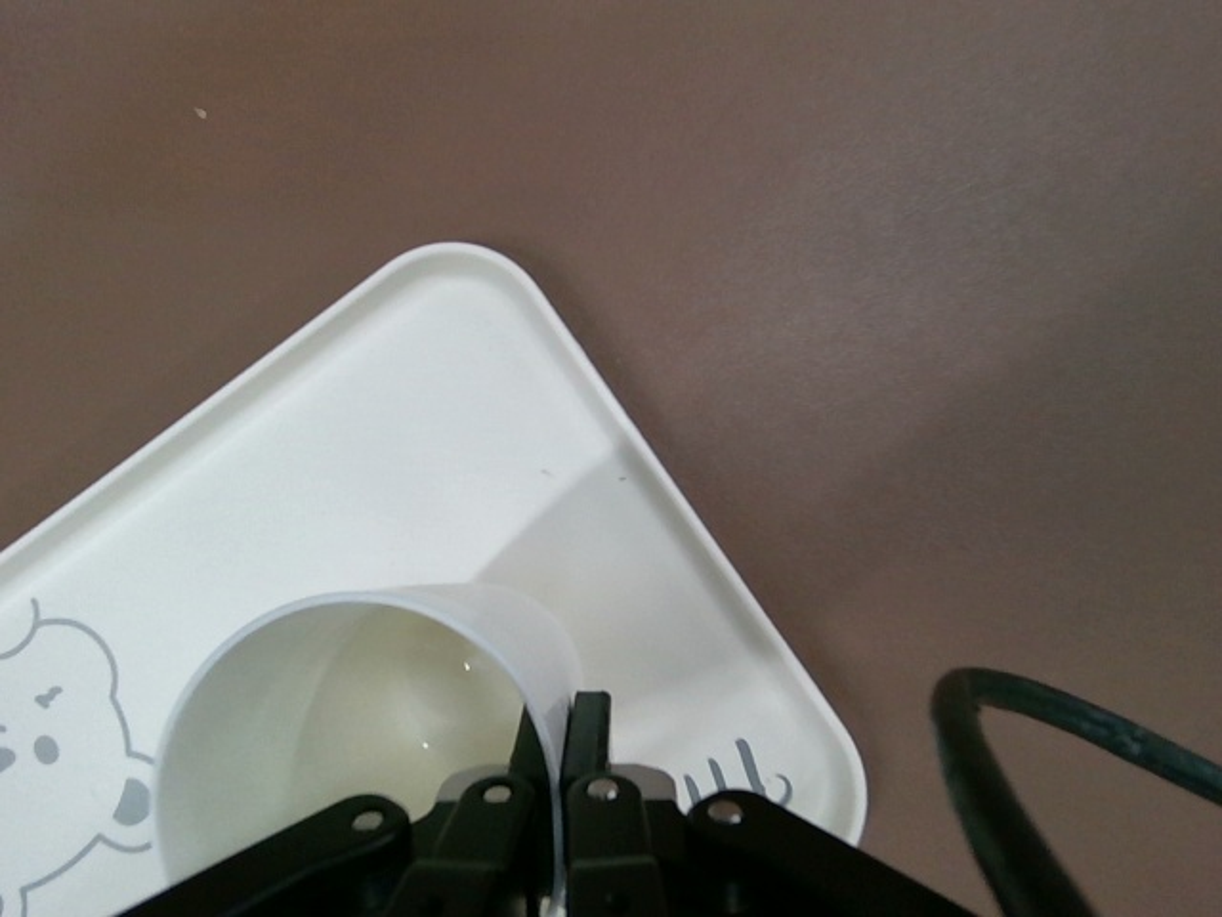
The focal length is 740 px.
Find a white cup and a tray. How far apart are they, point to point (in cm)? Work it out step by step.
White cup: pixel (340, 696), depth ≈ 20.0 cm
Tray: pixel (430, 438), depth ≈ 23.1 cm
Gap across the image ≈ 7.3 cm
Depth gap = 23.1 - 20.0 = 3.1 cm
Distance = √(gap across the image² + depth gap²) = √(7.3² + 3.1²) = 7.9 cm
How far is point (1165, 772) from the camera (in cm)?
21.1
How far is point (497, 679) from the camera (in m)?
0.217
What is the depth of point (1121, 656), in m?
0.214
